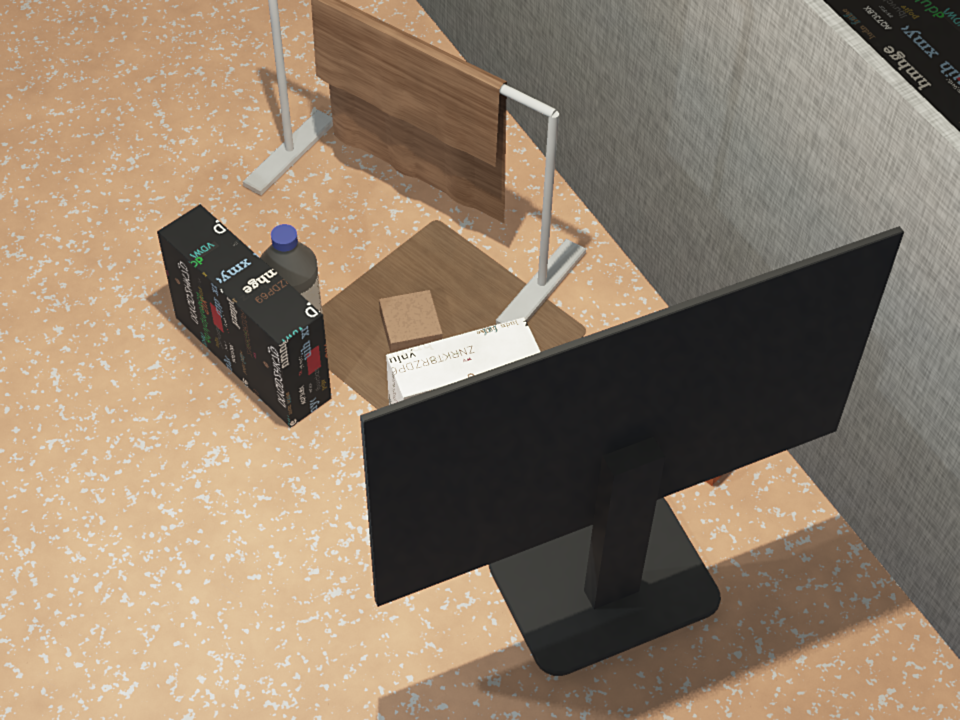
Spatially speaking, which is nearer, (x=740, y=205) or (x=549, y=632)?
(x=549, y=632)

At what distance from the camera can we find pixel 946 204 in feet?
6.16

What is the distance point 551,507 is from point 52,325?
736 mm

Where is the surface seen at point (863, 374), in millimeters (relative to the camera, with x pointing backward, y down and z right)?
(-2191, 19, 514)

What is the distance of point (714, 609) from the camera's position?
1.77 m

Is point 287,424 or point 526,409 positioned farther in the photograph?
point 287,424

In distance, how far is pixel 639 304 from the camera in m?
2.03

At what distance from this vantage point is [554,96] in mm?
2696

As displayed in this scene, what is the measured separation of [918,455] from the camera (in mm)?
2152

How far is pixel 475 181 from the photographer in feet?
6.54

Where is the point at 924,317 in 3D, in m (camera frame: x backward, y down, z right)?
(-2.009, -0.052, 0.546)

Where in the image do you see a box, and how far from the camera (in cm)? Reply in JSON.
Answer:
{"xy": [410, 320], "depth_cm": 197.9}

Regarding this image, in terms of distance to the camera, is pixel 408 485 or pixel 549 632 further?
pixel 549 632

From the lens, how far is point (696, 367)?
1516 millimetres

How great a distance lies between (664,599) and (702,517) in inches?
4.79

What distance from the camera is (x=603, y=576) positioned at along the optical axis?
171.7cm

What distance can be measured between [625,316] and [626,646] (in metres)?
0.45

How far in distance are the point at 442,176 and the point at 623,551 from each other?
576 millimetres
